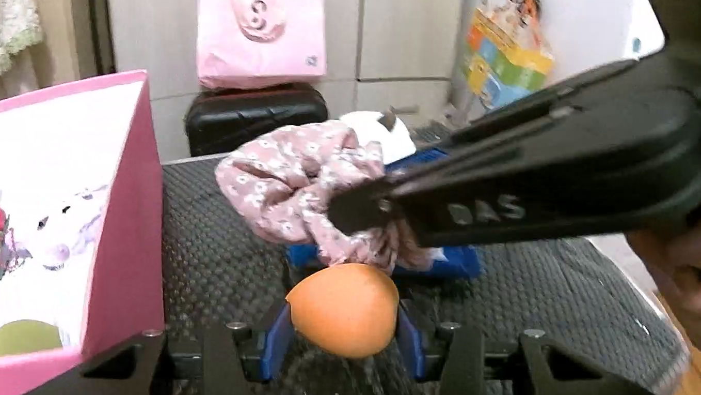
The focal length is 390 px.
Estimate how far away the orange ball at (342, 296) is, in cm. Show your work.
Actual span ≈ 3.4 cm
Edges: (335, 354), (347, 264)
Apparent span = √((347 − 335)² + (354 − 264)²) = 91 px
Depth = focal length × actual span ÷ apparent span = 390 × 3.4 ÷ 91 = 14.6 cm
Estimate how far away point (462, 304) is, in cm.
24.4
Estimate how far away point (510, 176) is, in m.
0.075
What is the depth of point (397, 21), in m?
1.043
